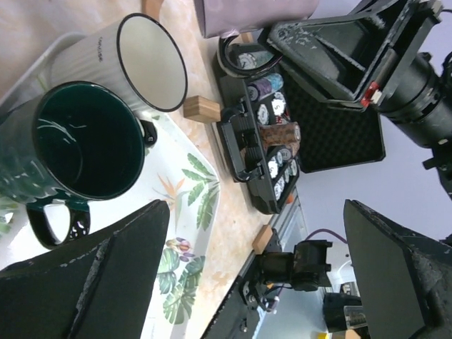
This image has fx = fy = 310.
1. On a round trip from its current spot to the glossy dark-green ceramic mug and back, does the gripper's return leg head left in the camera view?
No.
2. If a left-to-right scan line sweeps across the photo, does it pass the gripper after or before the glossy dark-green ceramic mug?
After.
